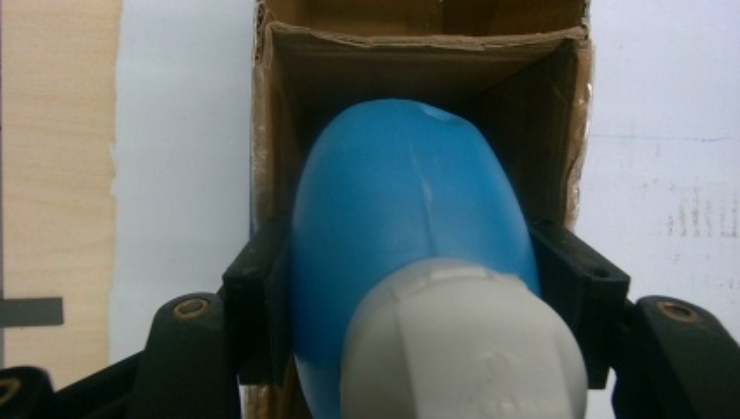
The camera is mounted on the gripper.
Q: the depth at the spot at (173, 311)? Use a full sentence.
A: The spot at (173, 311) is at a depth of 2.7 inches.
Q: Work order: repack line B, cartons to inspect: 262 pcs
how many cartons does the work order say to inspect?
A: 262 pcs
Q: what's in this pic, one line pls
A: A blue bottle with an off-white cap between black gripper jaws, above an open brown cardboard box.
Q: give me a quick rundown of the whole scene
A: A black two-jaw gripper is around a blue plastic bottle with a whitish cap, over an open cardboard box. The box has worn edges and sits on white paper. A strip of light wood-look surface shows on the left.
